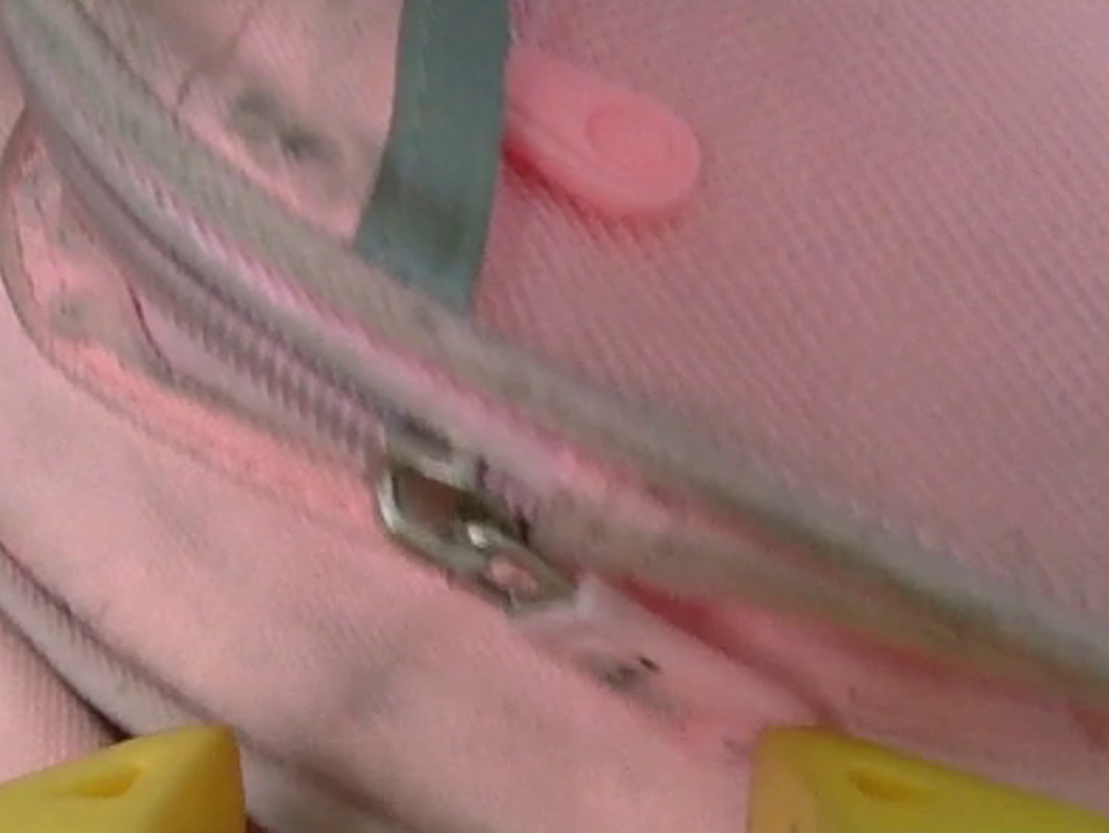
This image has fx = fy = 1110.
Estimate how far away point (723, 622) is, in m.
0.097
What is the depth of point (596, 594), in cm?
8.9
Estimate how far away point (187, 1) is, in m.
0.103
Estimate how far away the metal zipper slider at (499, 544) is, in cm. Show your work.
Actual span ≈ 1.8 cm
Edges: (384, 465), (572, 594)
Span in the image = √((572 − 384)² + (594 − 465)²) = 228 px
Depth = focal length × actual span / span in the image = 1110 × 1.8 / 228 = 8.8 cm
